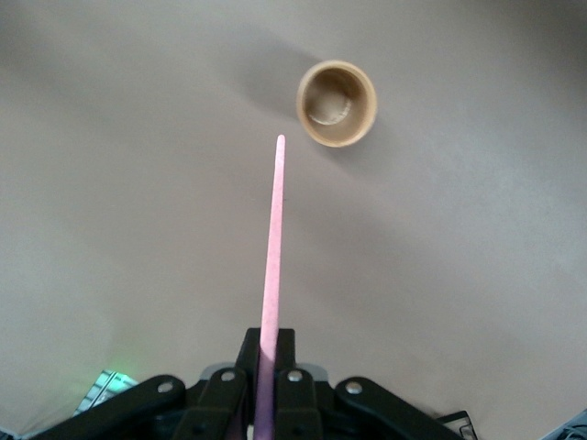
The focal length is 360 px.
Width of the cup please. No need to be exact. 0.08 m
